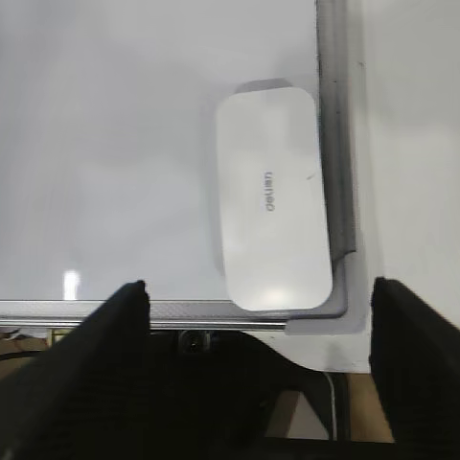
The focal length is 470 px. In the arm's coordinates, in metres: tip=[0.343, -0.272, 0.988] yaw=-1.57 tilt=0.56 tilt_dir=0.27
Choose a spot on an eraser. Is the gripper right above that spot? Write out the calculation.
Eraser: pixel (272, 199)
Where the gripper would land: (296, 284)
Gap right in the image ≈ -0.013 m
Gap up in the image ≈ 0.050 m
Image right, in the arm's axes = (cos(yaw), sin(yaw)) = (cos(-1.57), sin(-1.57)) = (0.001, -1.000)
Image up, in the arm's axes = (-sin(yaw), cos(yaw)) = (1.000, 0.001)
Move = gap right × image right + gap up × image up = -0.013 × (0.001, -1.000) + 0.050 × (1.000, 0.001) = (0.050, 0.013) m
New position = tip + move = (0.343, -0.272) + (0.050, 0.013) = (0.393, -0.259) m
Length of the move = √(0.050² + 0.013²) = 0.052 m
Lined up (within 0.02 m)? 0.052 ≥ 0.02, so no
